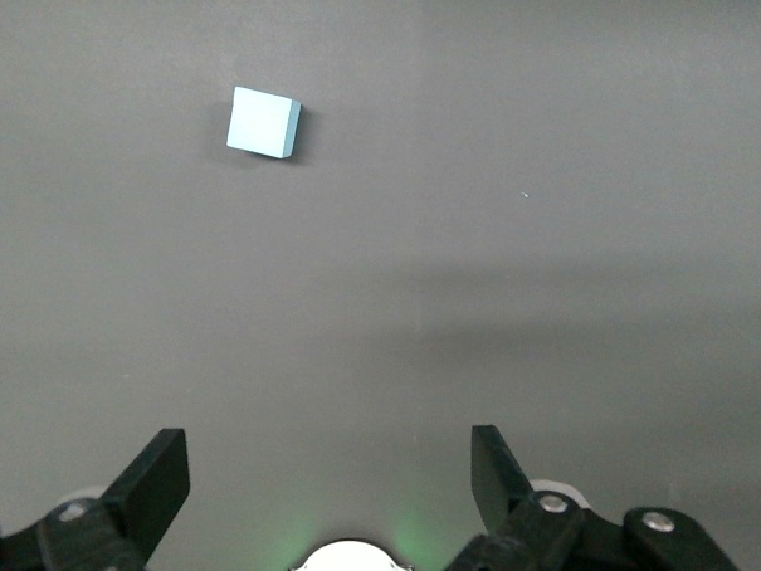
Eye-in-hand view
In the wrist cam, what up/down offset separates the end effector's pointing axis from the block?

The block is 189 millimeters up.

How far is the block beyond where the jaws currently end, along the gripper axis?

334 millimeters.

Give the horizontal offset in the image from the fingertips to the block.

It comes to 87 millimeters to the left.

